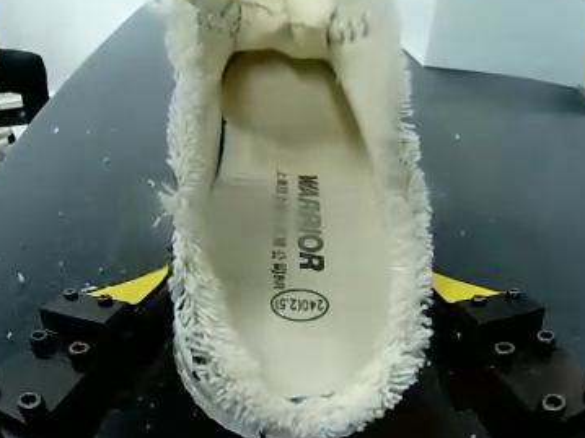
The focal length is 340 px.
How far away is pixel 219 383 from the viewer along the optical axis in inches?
2.77

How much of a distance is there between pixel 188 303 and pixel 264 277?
0.04 meters

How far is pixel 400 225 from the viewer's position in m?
0.09

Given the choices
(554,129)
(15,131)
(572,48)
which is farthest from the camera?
(15,131)

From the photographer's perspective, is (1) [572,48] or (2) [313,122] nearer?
(2) [313,122]

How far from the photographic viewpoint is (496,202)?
17.5cm

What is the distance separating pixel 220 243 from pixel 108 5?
158.7 centimetres

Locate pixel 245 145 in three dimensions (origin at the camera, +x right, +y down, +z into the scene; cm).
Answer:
(-2.1, -3.1, 14.5)

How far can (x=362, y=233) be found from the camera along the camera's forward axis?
122 mm

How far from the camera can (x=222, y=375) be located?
2.81 inches

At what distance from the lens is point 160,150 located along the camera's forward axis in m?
0.19

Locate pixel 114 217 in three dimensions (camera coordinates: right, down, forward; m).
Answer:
(-0.084, 0.002, 0.148)

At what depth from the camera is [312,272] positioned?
0.370 feet

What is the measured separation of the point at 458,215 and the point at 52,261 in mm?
198

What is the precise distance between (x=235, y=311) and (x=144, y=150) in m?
0.13

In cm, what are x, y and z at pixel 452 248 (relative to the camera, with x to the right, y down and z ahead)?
(7.5, 1.6, 15.2)

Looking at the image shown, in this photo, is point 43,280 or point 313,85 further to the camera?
point 313,85

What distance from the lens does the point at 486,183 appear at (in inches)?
7.36

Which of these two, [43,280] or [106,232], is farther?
[106,232]

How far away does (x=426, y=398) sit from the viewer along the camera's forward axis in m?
0.10

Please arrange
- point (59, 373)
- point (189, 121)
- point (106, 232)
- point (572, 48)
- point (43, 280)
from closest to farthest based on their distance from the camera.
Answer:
point (59, 373) < point (189, 121) < point (43, 280) < point (106, 232) < point (572, 48)

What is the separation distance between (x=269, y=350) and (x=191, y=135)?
0.218 ft

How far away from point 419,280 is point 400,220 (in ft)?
0.06
